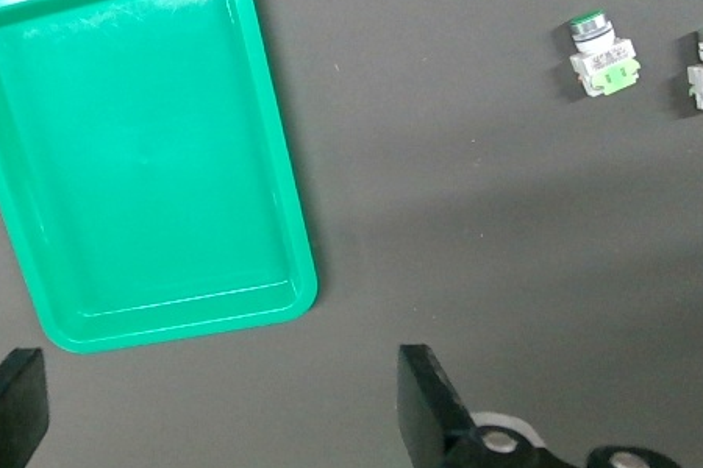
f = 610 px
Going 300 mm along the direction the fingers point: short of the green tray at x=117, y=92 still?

Yes

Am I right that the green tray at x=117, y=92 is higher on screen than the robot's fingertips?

Yes

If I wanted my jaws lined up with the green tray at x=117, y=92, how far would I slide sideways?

11.8 cm to the left

